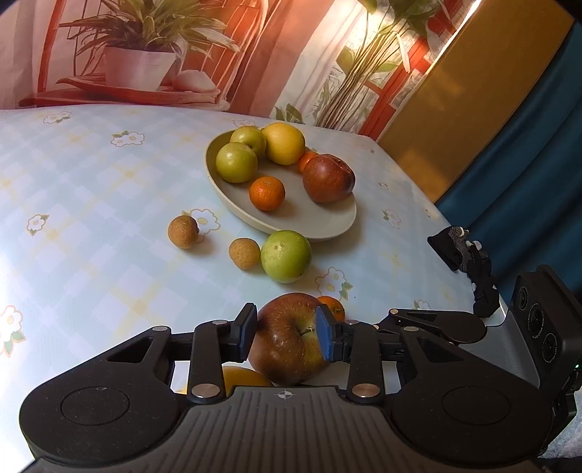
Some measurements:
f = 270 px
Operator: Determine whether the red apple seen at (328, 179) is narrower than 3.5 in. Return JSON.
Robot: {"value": true}
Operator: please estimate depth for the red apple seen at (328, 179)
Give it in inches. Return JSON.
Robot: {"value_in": 11.8}
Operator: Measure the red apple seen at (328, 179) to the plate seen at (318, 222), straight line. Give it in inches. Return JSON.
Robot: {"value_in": 2.0}
